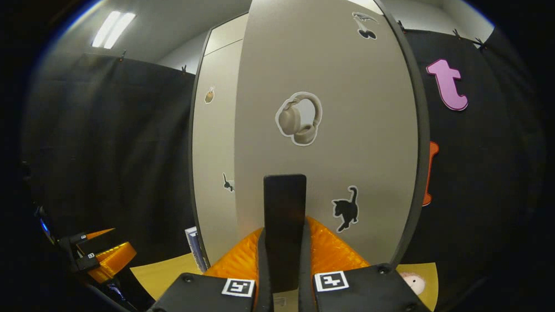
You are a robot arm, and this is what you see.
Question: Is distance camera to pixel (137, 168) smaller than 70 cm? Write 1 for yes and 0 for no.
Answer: 0

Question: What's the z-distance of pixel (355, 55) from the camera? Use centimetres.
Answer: 16.0 cm

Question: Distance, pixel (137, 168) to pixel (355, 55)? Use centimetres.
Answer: 127.1 cm

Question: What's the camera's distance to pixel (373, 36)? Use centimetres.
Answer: 16.9 cm

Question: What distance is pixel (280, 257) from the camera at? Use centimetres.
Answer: 11.1 cm

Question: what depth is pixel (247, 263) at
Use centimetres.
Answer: 8.2 cm

